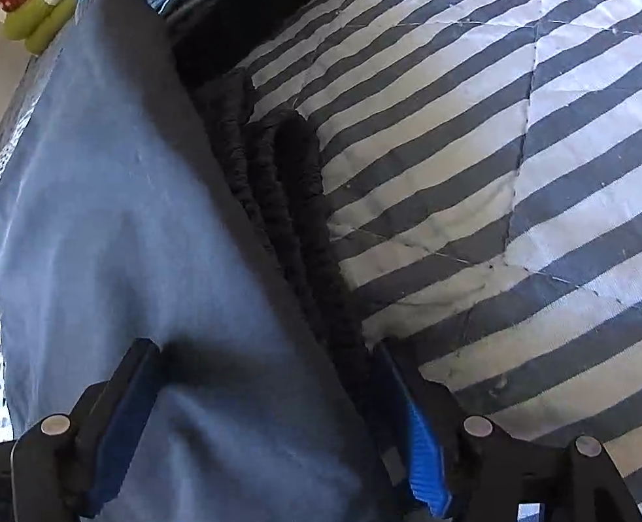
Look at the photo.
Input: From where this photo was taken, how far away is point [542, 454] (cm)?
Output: Roughly 7cm
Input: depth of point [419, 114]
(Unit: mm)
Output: Roughly 135mm
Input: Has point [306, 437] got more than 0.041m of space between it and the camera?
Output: Yes
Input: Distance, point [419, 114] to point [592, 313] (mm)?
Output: Roughly 89mm
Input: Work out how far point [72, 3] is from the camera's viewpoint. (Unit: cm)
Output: Roughly 94cm
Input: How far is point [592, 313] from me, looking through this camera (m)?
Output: Roughly 0.09m
